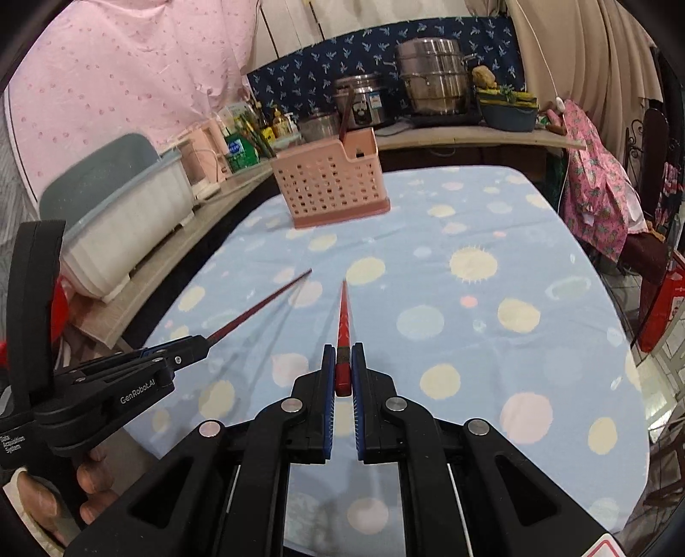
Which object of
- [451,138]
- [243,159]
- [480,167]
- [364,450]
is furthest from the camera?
[243,159]

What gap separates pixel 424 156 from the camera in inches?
31.78

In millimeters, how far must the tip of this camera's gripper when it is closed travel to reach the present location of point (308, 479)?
128

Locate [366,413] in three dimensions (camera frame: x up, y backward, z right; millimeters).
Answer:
(-37, -73, 7)

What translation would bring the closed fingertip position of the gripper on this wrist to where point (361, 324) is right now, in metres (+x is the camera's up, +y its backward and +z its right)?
(-0.002, -0.153, 0.018)

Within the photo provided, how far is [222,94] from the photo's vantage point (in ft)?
3.231

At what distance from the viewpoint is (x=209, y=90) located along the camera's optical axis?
0.894 m

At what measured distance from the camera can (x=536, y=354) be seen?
190 mm

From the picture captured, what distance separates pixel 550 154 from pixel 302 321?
1029 mm

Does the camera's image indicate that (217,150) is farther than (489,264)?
Yes

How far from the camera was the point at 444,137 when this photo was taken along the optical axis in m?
0.693

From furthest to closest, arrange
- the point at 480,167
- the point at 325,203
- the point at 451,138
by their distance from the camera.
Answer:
the point at 451,138, the point at 480,167, the point at 325,203

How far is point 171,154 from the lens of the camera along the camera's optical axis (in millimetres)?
475

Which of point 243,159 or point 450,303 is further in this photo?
point 243,159

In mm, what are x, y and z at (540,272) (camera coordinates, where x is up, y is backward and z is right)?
(19, -255, 235)

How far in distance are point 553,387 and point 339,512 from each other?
20.0 cm

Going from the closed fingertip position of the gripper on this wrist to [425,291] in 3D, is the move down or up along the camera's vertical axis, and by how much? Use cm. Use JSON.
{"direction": "up", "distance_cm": 3.3}

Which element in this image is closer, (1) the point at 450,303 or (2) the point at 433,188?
(1) the point at 450,303

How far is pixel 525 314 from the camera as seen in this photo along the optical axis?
0.739 ft

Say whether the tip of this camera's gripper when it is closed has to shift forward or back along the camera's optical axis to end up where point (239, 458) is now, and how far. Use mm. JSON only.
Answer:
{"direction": "back", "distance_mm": 69}

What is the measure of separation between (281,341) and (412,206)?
31.9 cm

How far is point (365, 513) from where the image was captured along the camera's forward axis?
0.464 feet

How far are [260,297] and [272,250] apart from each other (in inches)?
4.86

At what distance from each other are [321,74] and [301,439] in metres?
1.509

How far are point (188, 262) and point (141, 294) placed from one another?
0.620 feet

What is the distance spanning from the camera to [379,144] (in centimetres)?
75.2

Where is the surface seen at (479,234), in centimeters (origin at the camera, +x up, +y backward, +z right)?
(7.7, -33.8, 19.2)
